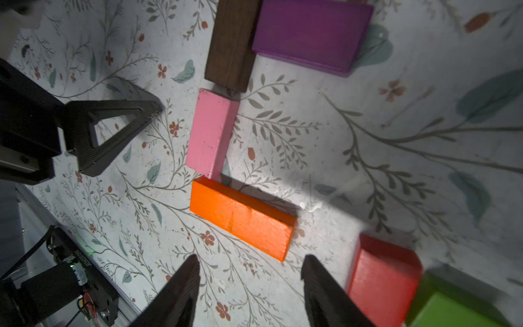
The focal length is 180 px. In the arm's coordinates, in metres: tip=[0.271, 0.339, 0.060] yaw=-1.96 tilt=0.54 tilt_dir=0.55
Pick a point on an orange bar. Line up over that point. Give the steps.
Orange bar: pixel (255, 221)
Spot straight below the gripper: (277, 231)
Error right in the image ≈ -0.017 m
Error up in the image ≈ 0.003 m
Image right, in the arm's axes = (cos(yaw), sin(yaw)) = (cos(-1.96), sin(-1.96)) = (-0.379, -0.925)
Image up, in the arm's axes = (-sin(yaw), cos(yaw)) = (0.925, -0.379)
Move = error right * image right + error up * image up = -0.017 * (-0.379, -0.925) + 0.003 * (0.925, -0.379) = (0.009, 0.015) m
Goal = tip + move = (0.271, 0.339) + (0.009, 0.015) = (0.280, 0.354) m
Length of the move = sqrt(0.009^2 + 0.015^2) = 0.017 m
Lined up before moving (within 0.02 m)? 0.017 < 0.02, so yes
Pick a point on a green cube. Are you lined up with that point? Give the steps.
Green cube: pixel (444, 305)
Spot straight below the gripper: (277, 231)
Error right in the image ≈ 0.089 m
Error up in the image ≈ -0.016 m
Image right, in the arm's axes = (cos(yaw), sin(yaw)) = (cos(-1.96), sin(-1.96)) = (-0.379, -0.925)
Image up, in the arm's axes = (-sin(yaw), cos(yaw)) = (0.925, -0.379)
Move = error right * image right + error up * image up = 0.089 * (-0.379, -0.925) + (-0.016) * (0.925, -0.379) = (-0.049, -0.076) m
Goal = tip + move = (0.271, 0.339) + (-0.049, -0.076) = (0.222, 0.263) m
Length of the move = sqrt((-0.049)^2 + (-0.076)^2) = 0.090 m
Lined up (within 0.02 m)? 0.090 >= 0.02, so no
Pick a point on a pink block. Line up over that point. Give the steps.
Pink block: pixel (216, 109)
Spot straight below the gripper: (277, 231)
Error right in the image ≈ -0.046 m
Error up in the image ≈ 0.078 m
Image right, in the arm's axes = (cos(yaw), sin(yaw)) = (cos(-1.96), sin(-1.96)) = (-0.379, -0.925)
Image up, in the arm's axes = (-sin(yaw), cos(yaw)) = (0.925, -0.379)
Move = error right * image right + error up * image up = -0.046 * (-0.379, -0.925) + 0.078 * (0.925, -0.379) = (0.090, 0.013) m
Goal = tip + move = (0.271, 0.339) + (0.090, 0.013) = (0.361, 0.352) m
Length of the move = sqrt(0.090^2 + 0.013^2) = 0.091 m
Lined up before moving (within 0.02 m)? 0.091 >= 0.02, so no
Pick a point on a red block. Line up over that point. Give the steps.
Red block: pixel (385, 267)
Spot straight below the gripper: (277, 231)
Error right in the image ≈ 0.063 m
Error up in the image ≈ -0.004 m
Image right, in the arm's axes = (cos(yaw), sin(yaw)) = (cos(-1.96), sin(-1.96)) = (-0.379, -0.925)
Image up, in the arm's axes = (-sin(yaw), cos(yaw)) = (0.925, -0.379)
Move = error right * image right + error up * image up = 0.063 * (-0.379, -0.925) + (-0.004) * (0.925, -0.379) = (-0.028, -0.057) m
Goal = tip + move = (0.271, 0.339) + (-0.028, -0.057) = (0.243, 0.282) m
Length of the move = sqrt((-0.028)^2 + (-0.057)^2) = 0.064 m
Lined up before moving (within 0.02 m)? 0.064 >= 0.02, so no
